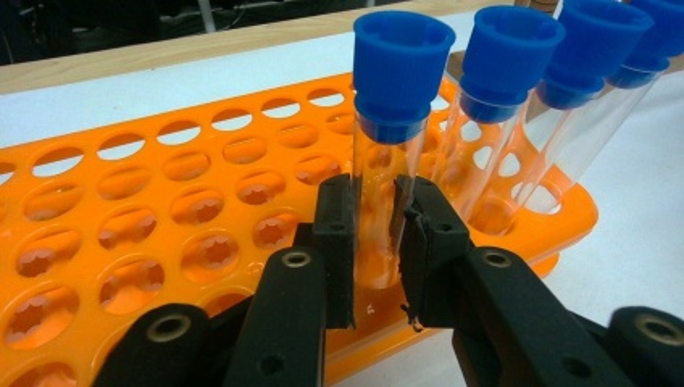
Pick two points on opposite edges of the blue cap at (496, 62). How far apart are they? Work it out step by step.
Real size ≈ 1.2 cm
Edges: (465, 55), (541, 74)
Size in the image = √((541 - 465)² + (74 - 55)²) = 78 px
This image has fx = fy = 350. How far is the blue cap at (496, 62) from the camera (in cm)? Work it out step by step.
Distance from the camera = focal length × real size / size in the image = 350 × 1.2 / 78 = 5.4 cm
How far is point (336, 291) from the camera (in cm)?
8.0
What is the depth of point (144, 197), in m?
0.12
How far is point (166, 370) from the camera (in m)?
0.05
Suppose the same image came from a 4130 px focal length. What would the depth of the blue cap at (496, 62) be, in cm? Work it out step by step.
Distance from the camera = focal length × real size / size in the image = 4130 × 1.2 / 78 = 63.5 cm
